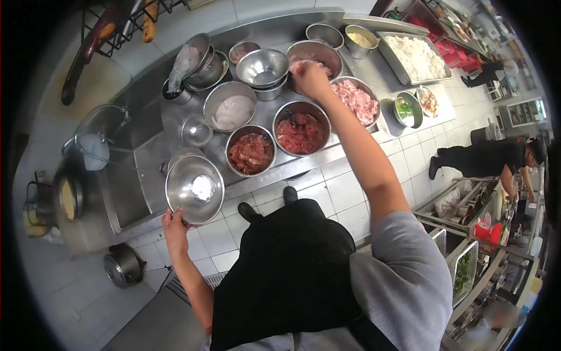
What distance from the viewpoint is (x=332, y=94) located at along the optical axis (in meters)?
0.345

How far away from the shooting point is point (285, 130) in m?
0.592

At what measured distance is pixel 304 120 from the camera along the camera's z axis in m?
0.590

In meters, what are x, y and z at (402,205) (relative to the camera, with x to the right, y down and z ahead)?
(0.232, 0.040, 0.294)

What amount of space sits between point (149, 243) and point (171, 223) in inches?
55.34

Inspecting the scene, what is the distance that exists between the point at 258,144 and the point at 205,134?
212 mm

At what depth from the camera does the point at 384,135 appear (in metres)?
0.587

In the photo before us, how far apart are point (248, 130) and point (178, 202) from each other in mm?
326

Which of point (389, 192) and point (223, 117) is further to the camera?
point (223, 117)

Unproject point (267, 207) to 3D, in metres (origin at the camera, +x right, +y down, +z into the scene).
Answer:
(-0.128, 0.178, 1.401)

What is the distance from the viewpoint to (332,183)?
141.6 centimetres

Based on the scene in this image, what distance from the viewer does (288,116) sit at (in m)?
0.586

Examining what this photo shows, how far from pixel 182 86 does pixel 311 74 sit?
1.498ft

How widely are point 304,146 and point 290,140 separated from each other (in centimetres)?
5.1

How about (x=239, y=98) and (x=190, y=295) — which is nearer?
(x=190, y=295)

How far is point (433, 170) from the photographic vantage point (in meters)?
1.294

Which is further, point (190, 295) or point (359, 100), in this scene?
point (359, 100)

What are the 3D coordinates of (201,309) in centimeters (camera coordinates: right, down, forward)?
(-20.7, 31.2, 33.2)

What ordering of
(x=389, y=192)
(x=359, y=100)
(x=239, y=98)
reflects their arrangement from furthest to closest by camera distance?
(x=239, y=98), (x=359, y=100), (x=389, y=192)

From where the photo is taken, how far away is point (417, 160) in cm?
134.0

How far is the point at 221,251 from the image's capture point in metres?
1.344

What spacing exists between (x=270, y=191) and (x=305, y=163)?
0.814 meters

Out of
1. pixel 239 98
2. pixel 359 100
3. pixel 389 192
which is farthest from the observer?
pixel 239 98
